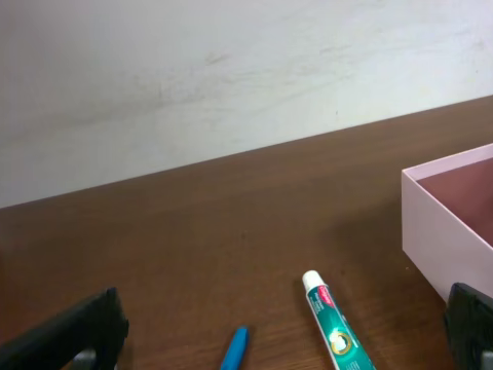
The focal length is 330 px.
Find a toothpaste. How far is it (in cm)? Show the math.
Location: (353, 353)
Edge pixels: (321, 331), (344, 318)
Span in pixels = √((344 - 321)² + (331 - 318)²) = 26 px
Real span ≈ 2.0 cm
Distance = focal length × real span / span in pixels = 330 × 2.0 / 26 = 25.4 cm
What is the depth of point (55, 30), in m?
0.479
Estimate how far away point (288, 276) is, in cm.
33.2
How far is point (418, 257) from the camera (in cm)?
30.3
